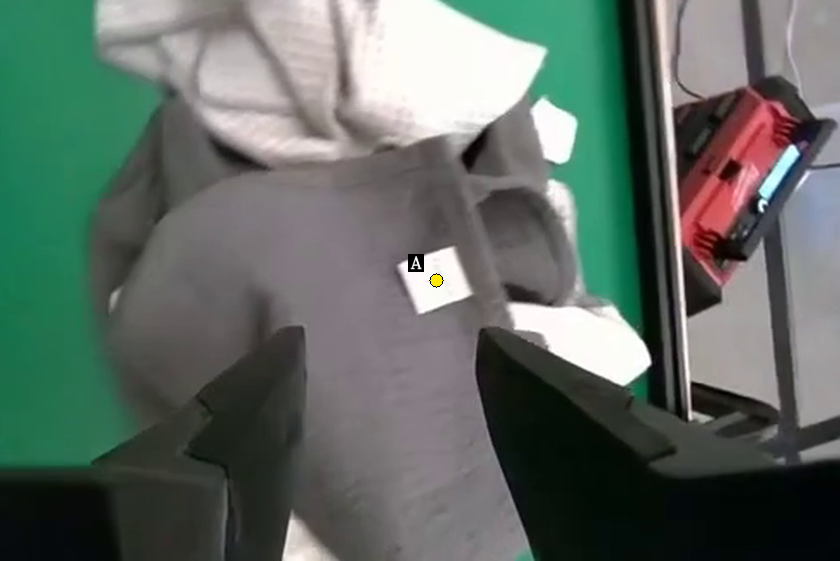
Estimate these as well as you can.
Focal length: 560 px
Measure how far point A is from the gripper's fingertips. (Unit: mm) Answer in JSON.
{"value_mm": 156}
